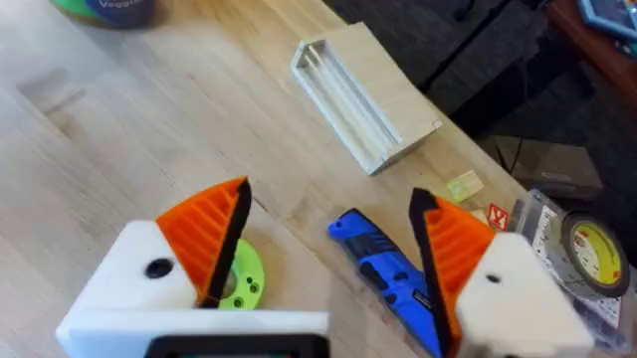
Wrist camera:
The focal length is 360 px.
### Is the wooden block near (363, 91) more in the foreground than the green round disc near (242, 284)? Yes or no?
no

### Of the two, the tape roll near (589, 248) and point (496, 148), which is closest to the camera? Tell me briefly.
Should be the tape roll near (589, 248).

### If I'm looking through this camera, how far away is the blue screwdriver near (391, 276)? No need to be exact. Tell me briefly.
About 38 centimetres.

### depth check: point (10, 268) vs point (347, 153), which is farther
Tell me briefly.
Point (347, 153).

